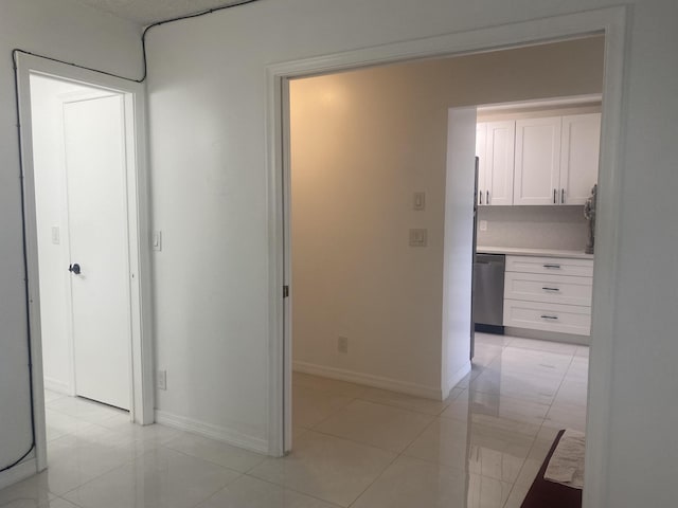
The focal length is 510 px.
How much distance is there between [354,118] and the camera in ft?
12.4

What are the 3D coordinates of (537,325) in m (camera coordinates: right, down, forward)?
(2.04, 0.73, 5.23)

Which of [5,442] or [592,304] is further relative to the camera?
[5,442]

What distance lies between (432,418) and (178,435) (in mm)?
1599

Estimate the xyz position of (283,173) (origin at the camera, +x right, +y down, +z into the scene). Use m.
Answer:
(-0.29, -0.43, 2.68)

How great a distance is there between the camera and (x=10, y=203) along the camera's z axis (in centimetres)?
246

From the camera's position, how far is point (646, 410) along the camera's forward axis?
74.9 inches

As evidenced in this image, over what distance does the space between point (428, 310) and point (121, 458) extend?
2.14 meters

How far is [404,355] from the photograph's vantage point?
12.3 ft

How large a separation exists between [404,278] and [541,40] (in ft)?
6.55

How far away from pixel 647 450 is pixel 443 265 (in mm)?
1812

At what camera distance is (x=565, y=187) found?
5.25 meters

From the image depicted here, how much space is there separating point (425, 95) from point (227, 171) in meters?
1.52

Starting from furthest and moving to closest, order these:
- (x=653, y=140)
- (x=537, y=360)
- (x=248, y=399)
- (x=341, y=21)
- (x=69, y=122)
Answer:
(x=537, y=360) → (x=69, y=122) → (x=248, y=399) → (x=341, y=21) → (x=653, y=140)

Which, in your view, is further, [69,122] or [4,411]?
[69,122]

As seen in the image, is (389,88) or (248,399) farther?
(389,88)

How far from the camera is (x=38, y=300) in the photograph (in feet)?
8.57

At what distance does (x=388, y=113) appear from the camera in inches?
143

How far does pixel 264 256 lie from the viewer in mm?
2752

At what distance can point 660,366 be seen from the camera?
1.87 m

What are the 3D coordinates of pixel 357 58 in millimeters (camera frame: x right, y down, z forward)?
(87, -917, 2387)

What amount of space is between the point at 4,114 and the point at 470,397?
3330 millimetres

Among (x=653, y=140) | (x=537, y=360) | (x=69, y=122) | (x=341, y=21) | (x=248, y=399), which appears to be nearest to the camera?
(x=653, y=140)
